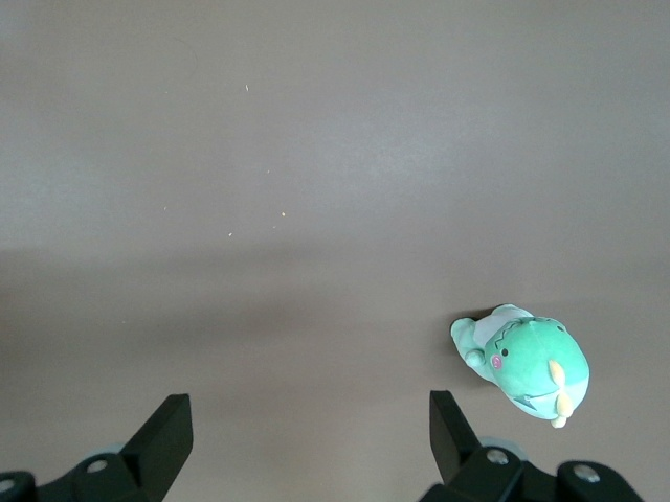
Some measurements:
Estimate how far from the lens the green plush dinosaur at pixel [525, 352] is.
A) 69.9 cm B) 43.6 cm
B
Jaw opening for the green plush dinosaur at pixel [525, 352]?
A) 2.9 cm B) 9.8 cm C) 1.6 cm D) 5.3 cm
B
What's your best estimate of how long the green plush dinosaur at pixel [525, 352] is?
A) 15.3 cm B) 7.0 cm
A
